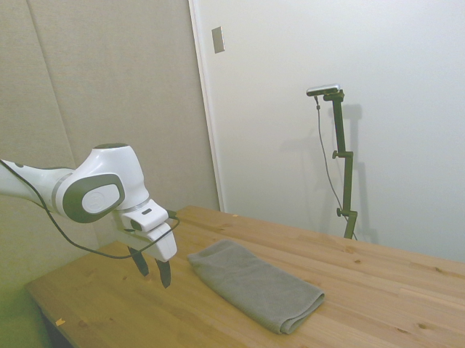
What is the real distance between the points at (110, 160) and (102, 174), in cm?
3.3
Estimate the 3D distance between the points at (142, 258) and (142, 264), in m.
0.018
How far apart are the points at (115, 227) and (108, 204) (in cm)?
18.2
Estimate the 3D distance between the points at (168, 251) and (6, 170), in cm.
32.9
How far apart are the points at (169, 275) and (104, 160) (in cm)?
30.9
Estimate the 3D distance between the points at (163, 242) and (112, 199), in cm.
13.7
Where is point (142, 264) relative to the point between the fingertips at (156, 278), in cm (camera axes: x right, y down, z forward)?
-3.8, -3.0, 1.4
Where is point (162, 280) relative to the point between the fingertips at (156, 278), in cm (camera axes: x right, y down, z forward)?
2.5, -1.1, -4.3
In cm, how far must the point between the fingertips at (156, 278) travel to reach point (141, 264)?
5.2
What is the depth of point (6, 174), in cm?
51.1
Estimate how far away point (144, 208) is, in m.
0.615
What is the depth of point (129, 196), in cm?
59.3
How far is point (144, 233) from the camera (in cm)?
59.4
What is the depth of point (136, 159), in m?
0.606
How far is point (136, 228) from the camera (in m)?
0.597
